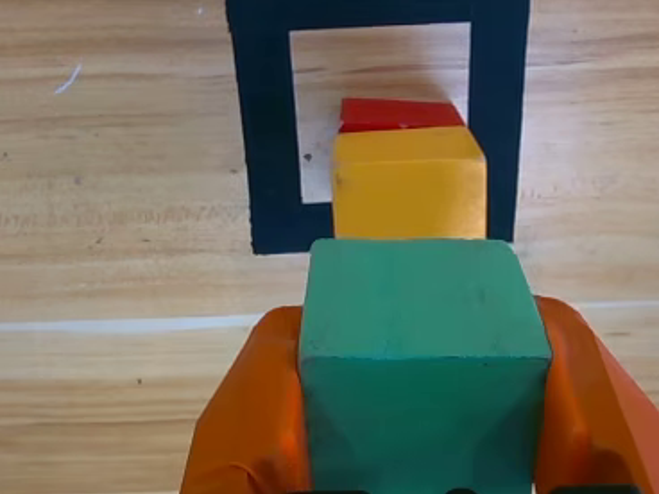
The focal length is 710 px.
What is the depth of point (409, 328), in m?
0.121
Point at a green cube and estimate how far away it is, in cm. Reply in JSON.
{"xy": [421, 366], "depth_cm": 11.6}
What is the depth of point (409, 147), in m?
0.192
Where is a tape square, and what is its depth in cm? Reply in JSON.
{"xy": [262, 104], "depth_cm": 25.2}
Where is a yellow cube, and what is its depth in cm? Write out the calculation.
Location: (410, 185)
Edge pixels: (333, 184), (485, 181)
Size in pixels = sqrt((485 - 333)^2 + (184 - 181)^2) = 152 px
True size ≈ 3.9 cm
Depth = focal length * true size / size in pixels = 710 * 3.9 / 152 = 18.2 cm
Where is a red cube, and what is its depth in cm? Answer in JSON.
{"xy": [391, 115], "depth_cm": 23.0}
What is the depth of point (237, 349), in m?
0.295
